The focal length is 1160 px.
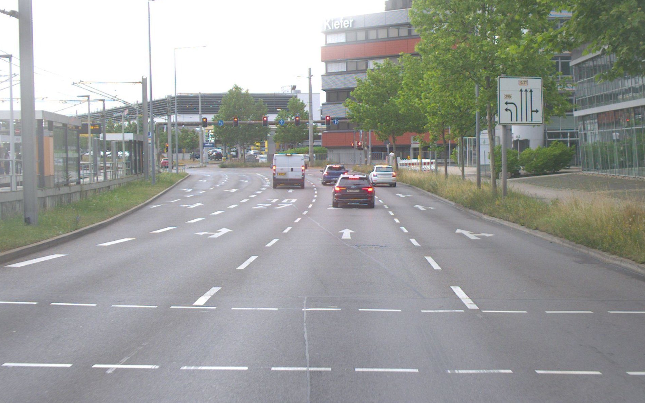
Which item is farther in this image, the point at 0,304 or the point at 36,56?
the point at 36,56

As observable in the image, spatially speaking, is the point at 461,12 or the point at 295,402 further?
the point at 461,12

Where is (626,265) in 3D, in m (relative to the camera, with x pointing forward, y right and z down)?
(20.24, 5.29, 1.10)

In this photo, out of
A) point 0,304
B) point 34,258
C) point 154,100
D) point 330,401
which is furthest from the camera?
point 154,100

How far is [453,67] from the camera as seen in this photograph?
1730 inches

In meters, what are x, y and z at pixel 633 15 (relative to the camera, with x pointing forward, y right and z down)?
(20.68, 5.53, -3.30)

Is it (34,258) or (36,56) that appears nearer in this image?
(34,258)

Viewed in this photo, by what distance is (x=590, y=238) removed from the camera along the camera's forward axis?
79.2ft

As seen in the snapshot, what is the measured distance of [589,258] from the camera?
22.2 meters

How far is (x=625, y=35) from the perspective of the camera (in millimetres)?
20663

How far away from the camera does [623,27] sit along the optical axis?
21.2 meters

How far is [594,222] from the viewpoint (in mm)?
24827

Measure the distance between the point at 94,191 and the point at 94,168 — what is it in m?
2.36

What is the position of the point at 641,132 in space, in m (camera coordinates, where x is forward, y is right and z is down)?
(64.94, 17.84, -3.87)

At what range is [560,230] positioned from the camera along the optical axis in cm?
2777

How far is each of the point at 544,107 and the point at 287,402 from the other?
35976mm

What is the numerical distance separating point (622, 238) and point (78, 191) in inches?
1084

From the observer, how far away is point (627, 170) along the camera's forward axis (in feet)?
231

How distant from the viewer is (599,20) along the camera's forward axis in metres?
21.6

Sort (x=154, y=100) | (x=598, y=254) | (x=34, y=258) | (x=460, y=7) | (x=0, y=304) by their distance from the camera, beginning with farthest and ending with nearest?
(x=154, y=100)
(x=460, y=7)
(x=598, y=254)
(x=34, y=258)
(x=0, y=304)

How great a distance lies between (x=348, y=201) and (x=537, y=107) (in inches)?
377

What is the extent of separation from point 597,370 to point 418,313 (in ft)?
12.3

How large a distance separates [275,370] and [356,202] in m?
39.3
